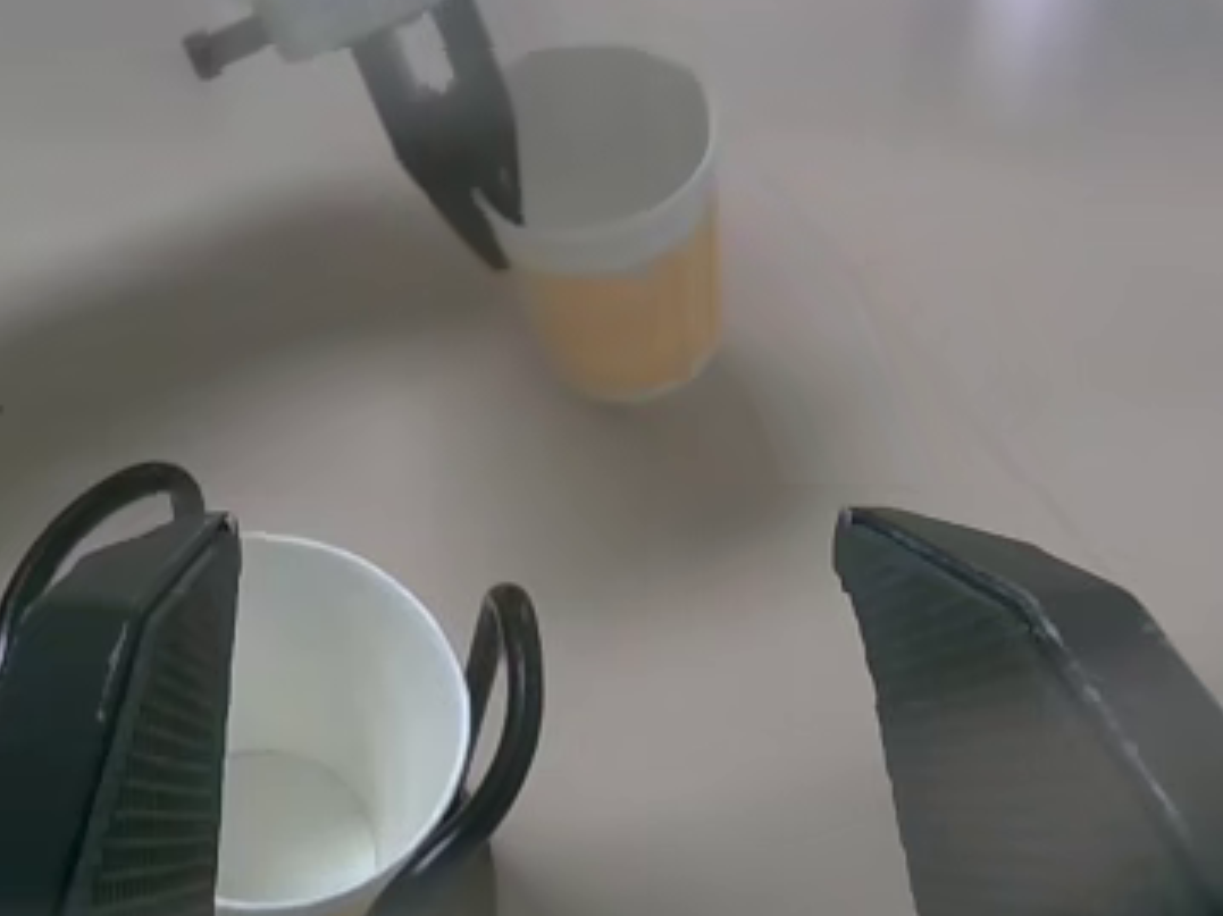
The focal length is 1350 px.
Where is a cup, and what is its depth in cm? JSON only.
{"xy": [618, 223], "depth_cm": 33.6}
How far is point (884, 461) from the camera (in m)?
0.407
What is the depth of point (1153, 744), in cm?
6.7
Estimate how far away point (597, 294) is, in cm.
35.9
